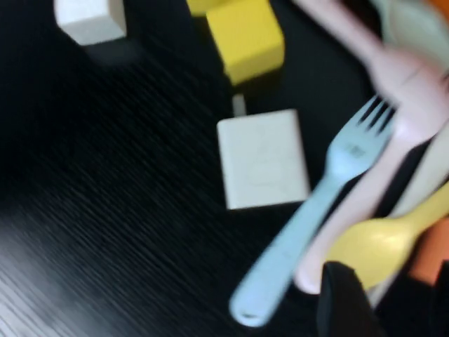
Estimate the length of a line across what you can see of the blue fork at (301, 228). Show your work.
True size: about 15.8 cm
Endpoints: (238, 322), (387, 103)
Size in the image = sqrt((387 - 238)^2 + (322 - 103)^2) = 265 px
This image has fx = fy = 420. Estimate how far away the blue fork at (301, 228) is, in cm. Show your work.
Depth = focal length * true size / size in the image = 420 * 15.8 / 265 = 25.0 cm
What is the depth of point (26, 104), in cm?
29.1
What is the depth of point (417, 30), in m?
0.26
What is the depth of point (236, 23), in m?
0.25
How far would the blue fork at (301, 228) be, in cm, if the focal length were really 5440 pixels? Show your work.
Depth = focal length * true size / size in the image = 5440 * 15.8 / 265 = 324.3 cm
